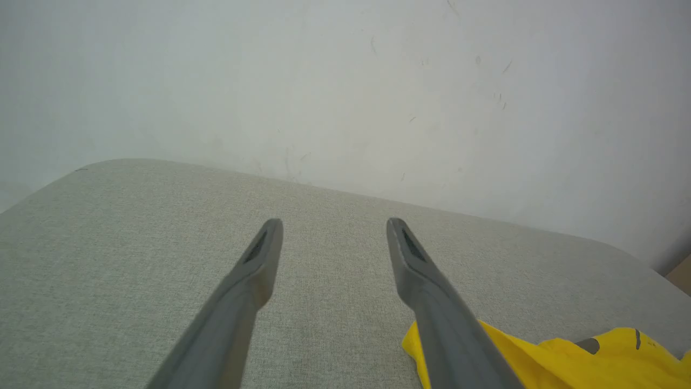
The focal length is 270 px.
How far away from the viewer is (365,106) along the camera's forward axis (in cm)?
53.1

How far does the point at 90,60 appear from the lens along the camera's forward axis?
0.455 m

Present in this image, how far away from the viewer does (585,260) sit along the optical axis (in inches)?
17.16

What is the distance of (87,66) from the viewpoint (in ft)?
1.504

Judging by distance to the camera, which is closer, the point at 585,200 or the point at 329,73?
the point at 329,73

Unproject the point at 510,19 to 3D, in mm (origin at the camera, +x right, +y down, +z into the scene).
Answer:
(303, -310, 466)

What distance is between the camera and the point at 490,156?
1.990 feet

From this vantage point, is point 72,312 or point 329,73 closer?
point 72,312

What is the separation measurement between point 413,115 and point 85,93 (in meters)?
0.638

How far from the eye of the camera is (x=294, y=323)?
20.8cm

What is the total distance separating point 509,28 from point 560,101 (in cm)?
20.5

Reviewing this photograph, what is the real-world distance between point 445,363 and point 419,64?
1.747ft

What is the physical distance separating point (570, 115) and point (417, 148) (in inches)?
13.64

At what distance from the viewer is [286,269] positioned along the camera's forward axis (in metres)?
0.253

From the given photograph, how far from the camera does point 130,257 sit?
9.12 inches

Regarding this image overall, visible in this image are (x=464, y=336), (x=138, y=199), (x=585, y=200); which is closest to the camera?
(x=464, y=336)

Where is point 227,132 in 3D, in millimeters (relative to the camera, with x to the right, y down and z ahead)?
(-236, -117, 539)

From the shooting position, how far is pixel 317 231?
12.56 inches

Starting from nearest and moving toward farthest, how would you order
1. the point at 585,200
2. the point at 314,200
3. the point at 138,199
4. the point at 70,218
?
the point at 70,218 → the point at 138,199 → the point at 314,200 → the point at 585,200

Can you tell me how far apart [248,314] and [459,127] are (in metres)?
0.589

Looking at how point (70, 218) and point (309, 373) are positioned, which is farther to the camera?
point (70, 218)

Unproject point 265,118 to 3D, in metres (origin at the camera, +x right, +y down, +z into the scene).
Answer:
(-0.156, -0.143, 0.530)

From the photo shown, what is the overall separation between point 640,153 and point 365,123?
711 mm
